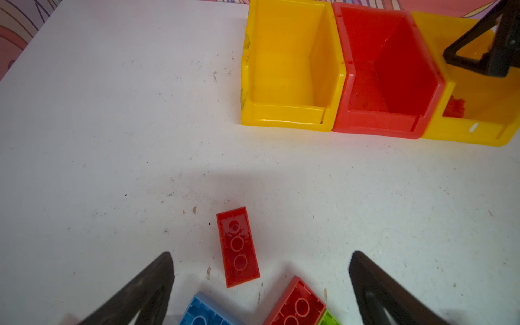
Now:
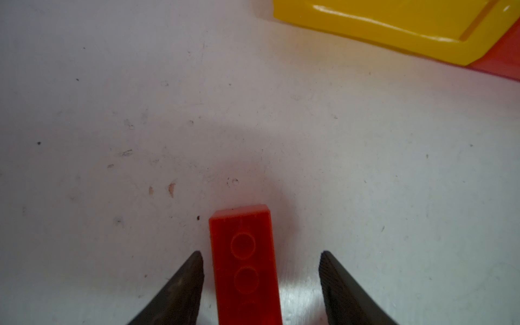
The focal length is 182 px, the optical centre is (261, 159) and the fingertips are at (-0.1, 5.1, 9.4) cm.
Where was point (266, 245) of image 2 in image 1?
[246, 225]
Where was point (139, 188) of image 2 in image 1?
[177, 212]
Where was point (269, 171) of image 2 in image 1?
[246, 193]
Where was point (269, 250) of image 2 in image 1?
[248, 228]
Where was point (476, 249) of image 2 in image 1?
[369, 222]
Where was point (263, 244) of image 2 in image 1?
[244, 224]
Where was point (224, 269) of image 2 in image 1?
[225, 240]
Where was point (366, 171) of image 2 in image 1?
[299, 187]
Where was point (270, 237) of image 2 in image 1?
[247, 221]
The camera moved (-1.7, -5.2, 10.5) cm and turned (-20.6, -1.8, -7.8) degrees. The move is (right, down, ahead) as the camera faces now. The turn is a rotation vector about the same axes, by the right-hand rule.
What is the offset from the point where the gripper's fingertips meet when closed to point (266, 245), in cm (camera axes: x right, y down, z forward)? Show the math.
Match in image 1: (246, 225)
Lens distortion: small
Without the rotation = (246, 225) rotated by (20.6, 1.8, 7.8) degrees = (249, 155)
Shift in y = 155 - 245 = -90 px
Pixels from centre = 155 - 159 = -4 px
Depth = (focal length · move down - pixels from centre · move ahead) / shift = (182 · (-5.2) - (-4) · 10.5) / (-90) = (-946.4 - (-42)) / (-90) = -904.4 / (-90) = 10.0 cm
Right of the camera ≈ 0.3 cm
Down from the camera ≈ 4.4 cm
From the fingertips = (right, down, depth) - fingertips = (0.3, 4.4, 10.0) - (-0.1, 5.1, 9.4) = (0.4, -0.7, 0.6) cm
Is that point where the fingertips would close? maybe
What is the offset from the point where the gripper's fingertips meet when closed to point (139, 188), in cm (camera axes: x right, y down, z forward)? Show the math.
Match in image 1: (177, 212)
Lens distortion: small, but non-square pixels can throw off triangulation
Depth by eye ≈ 11.3 cm
Right of the camera = (x - centre x) · depth / focal length = (139 - 261) · 11.3 / 182 = -7.6 cm
Down from the camera = (y - centre y) · depth / focal length = (188 - 159) · 11.3 / 182 = 1.8 cm
From the fingertips = (right, down, depth) - fingertips = (-7.6, 1.8, 11.3) - (-0.1, 5.1, 9.4) = (-7.5, -3.3, 1.9) cm
Is that point where the fingertips would close? no
